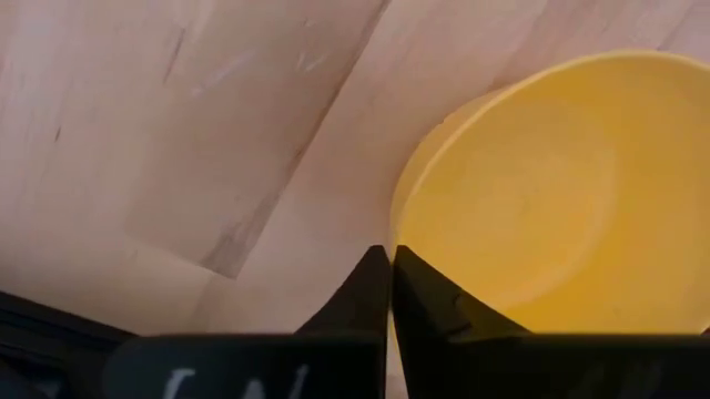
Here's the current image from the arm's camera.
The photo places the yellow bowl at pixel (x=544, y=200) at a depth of 0.15 meters.
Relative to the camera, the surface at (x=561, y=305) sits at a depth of 0.16 meters.
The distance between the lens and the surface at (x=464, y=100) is 0.13 meters.
